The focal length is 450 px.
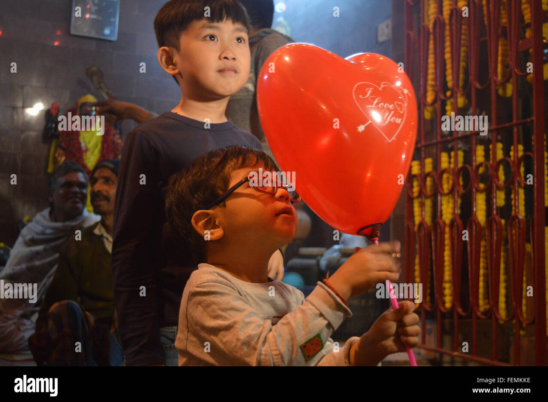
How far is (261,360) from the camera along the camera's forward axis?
0.71 meters

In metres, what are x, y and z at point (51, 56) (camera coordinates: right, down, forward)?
(-1.12, -0.73, 2.27)

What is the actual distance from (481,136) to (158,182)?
5.73 ft

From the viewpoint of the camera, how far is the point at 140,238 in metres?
1.02

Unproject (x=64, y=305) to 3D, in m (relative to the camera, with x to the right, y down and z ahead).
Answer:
(-1.02, 0.51, 2.17)

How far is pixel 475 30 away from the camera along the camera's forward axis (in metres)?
2.12

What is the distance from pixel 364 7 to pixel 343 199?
228 centimetres

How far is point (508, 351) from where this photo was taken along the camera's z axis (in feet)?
7.09

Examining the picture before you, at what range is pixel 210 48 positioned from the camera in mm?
1115

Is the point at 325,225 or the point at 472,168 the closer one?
the point at 472,168

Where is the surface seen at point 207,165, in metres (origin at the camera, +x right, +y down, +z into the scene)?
(-0.14, -0.08, 0.95)

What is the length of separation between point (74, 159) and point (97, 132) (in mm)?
182

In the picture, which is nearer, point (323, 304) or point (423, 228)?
point (323, 304)

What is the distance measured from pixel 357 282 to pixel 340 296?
4 cm

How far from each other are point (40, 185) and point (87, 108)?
1.51 feet

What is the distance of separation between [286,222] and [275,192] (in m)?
0.06

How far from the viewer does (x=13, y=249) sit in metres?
2.18

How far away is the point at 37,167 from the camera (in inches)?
88.9

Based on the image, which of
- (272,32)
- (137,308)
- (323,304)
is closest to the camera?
(323,304)

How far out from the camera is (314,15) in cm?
285

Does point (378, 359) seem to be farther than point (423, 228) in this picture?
No

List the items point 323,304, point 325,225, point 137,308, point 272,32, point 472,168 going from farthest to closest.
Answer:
1. point 325,225
2. point 472,168
3. point 272,32
4. point 137,308
5. point 323,304

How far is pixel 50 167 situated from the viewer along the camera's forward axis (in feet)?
7.46
